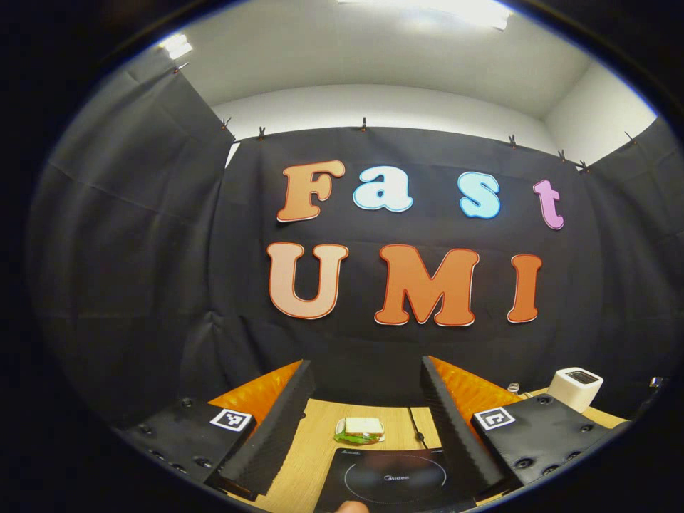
Query: Quick check: how far is the spot at pixel 416,327 from the spot at pixel 344,241?
A. 1132 millimeters
B. 414 millimeters
C. 250 millimeters
D. 684 millimeters
Result: B
Query: Give me the direct distance from the spot at pixel 306,139 to the spot at pixel 342,375.
A. 1975 millimeters
B. 1152 millimeters
C. 672 millimeters
Result: B
Query: I need to know if the spot at pixel 306,139 is closer than 2000 millimeters to the camera.
A. Yes
B. No
Result: A
Query: Please report the distance between the lens and the spot at pixel 358,340.
A. 377 millimeters
B. 738 millimeters
C. 193 millimeters
Result: B
Query: For this image, determine the depth of the spot at pixel 226,328.
A. 1535 millimeters
B. 773 millimeters
Result: B
